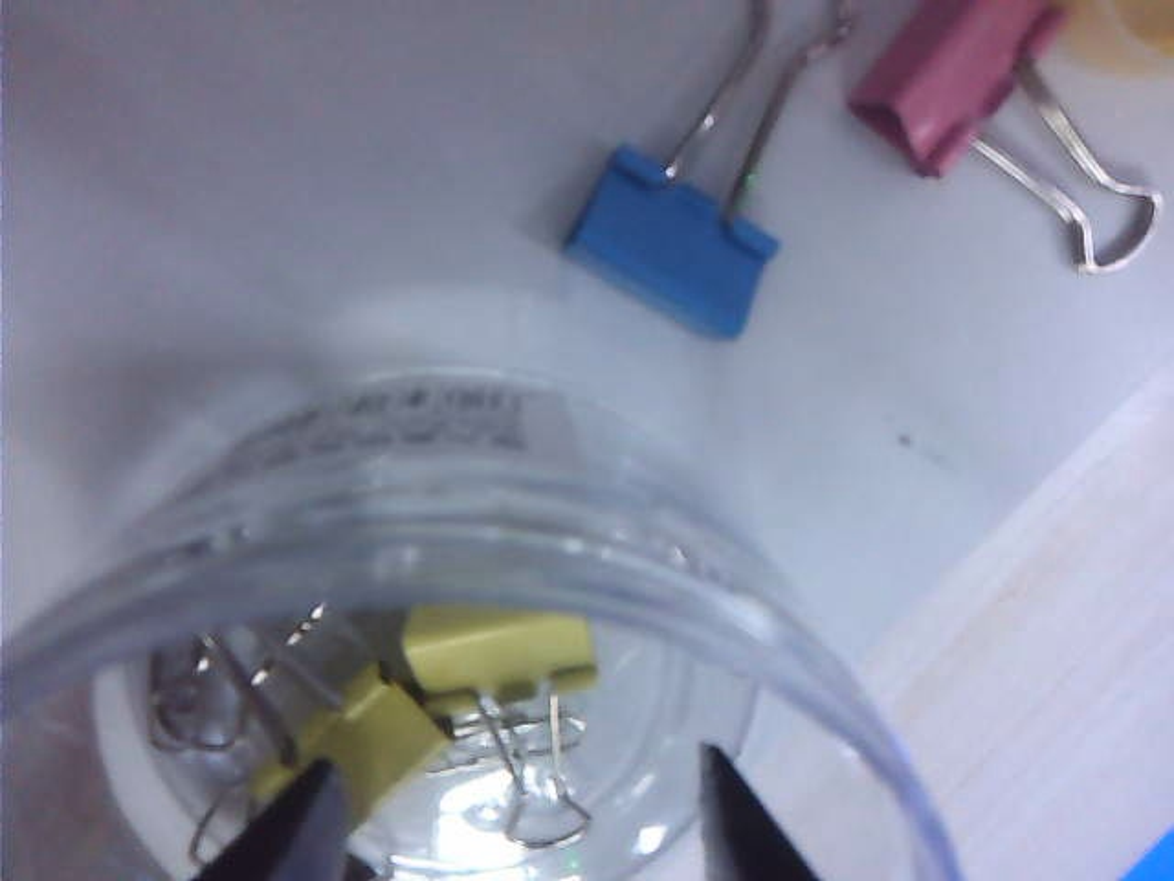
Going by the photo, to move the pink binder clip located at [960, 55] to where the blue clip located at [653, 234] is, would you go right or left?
left
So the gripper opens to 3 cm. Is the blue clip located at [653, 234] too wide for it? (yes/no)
no
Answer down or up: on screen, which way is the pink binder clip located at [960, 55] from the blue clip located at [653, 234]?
up
